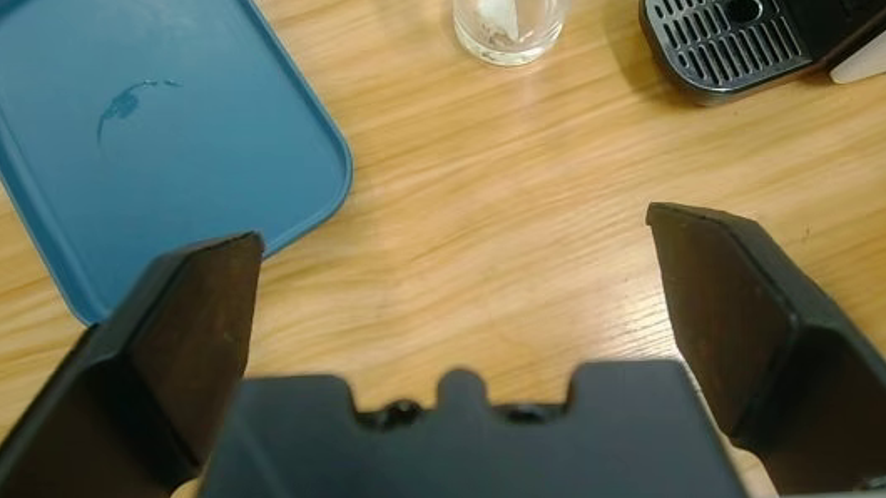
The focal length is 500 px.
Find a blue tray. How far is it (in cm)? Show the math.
Position in the image: (139, 112)
Edges: (8, 192), (271, 31)
Apparent span = √((271 − 8)² + (192 − 31)²) = 308 px
True span ≈ 17.3 cm
Distance = focal length × true span / apparent span = 500 × 17.3 / 308 = 28.1 cm
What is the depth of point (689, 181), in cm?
28.1
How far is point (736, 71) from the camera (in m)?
0.264
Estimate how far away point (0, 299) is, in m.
0.271
